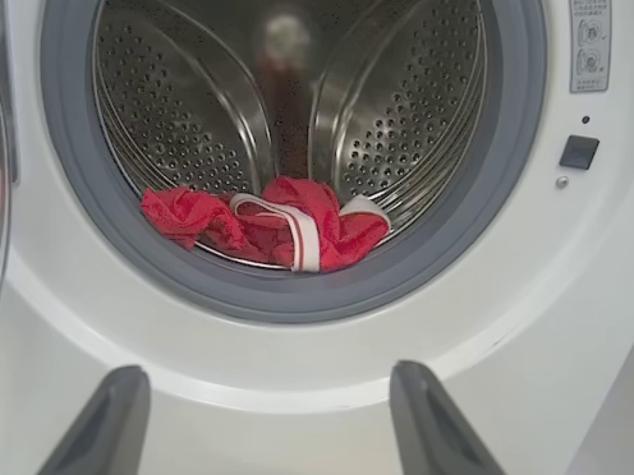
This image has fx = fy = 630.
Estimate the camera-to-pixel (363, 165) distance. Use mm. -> 833
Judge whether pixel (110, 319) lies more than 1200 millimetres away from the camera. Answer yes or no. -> no
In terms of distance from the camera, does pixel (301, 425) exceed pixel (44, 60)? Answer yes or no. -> yes
